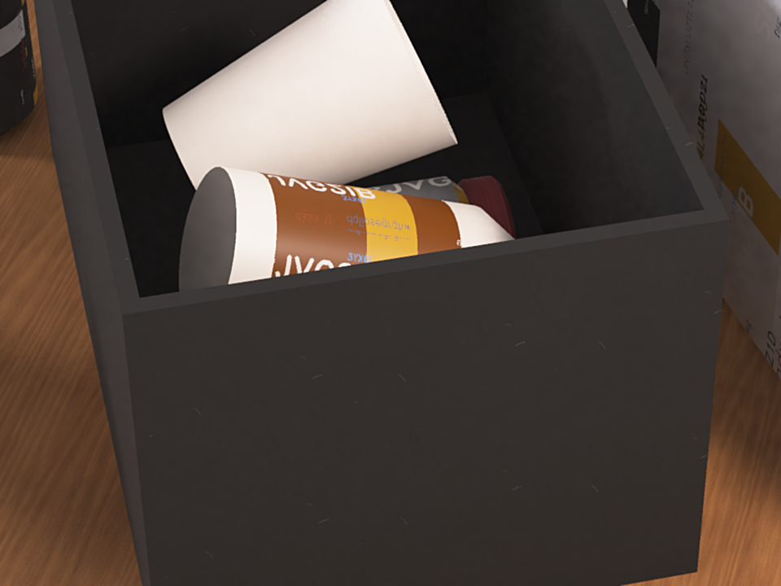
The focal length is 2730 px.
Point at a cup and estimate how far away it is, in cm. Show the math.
Position in the image: (315, 102)
Endpoints: (269, 39), (333, 183)
Span in the image = sqrt((333 - 269)^2 + (183 - 39)^2) = 158 px
True span ≈ 6.0 cm
Distance = focal length * true span / span in the image = 2730 * 6.0 / 158 = 103.7 cm
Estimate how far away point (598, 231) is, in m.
0.887
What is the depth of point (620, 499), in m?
0.969
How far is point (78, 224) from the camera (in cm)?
105.5
